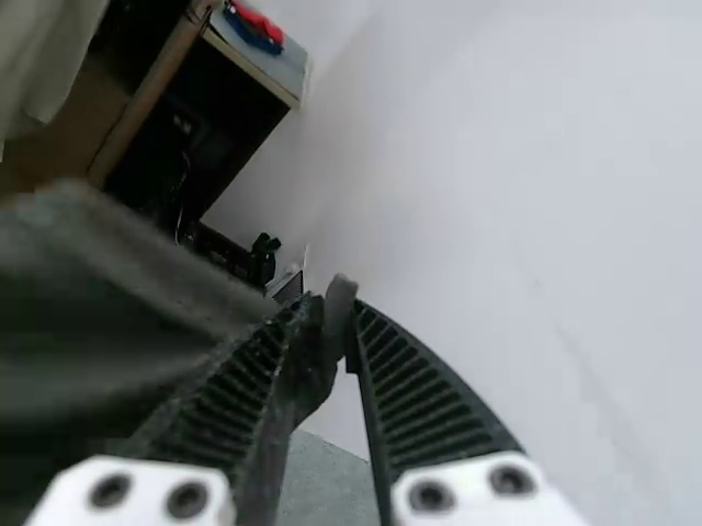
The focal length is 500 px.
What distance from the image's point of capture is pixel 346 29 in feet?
4.140

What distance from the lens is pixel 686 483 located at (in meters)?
0.443

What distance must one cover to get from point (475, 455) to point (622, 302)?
0.539 m

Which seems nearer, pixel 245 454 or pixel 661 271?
pixel 245 454

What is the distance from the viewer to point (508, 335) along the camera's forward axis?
65.9cm

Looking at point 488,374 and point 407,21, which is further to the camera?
point 407,21

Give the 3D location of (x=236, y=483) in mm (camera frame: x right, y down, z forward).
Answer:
(-17, 36, 79)

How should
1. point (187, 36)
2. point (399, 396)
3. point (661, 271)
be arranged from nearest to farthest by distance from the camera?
point (399, 396) → point (661, 271) → point (187, 36)

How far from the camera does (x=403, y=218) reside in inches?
37.08

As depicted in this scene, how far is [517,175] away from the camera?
2.433 feet

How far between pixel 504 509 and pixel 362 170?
1.057m

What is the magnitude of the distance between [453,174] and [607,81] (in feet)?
0.898

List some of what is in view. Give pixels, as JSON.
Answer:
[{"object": "olive shirt", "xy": [111, 285]}]

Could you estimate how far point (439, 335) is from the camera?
76.6 centimetres

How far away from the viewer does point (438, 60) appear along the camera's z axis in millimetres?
991

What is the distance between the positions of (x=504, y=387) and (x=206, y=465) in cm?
61.3

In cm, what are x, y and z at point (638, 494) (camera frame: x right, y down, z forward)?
(27.7, 22.6, 46.9)

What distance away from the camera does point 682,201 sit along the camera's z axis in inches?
20.71
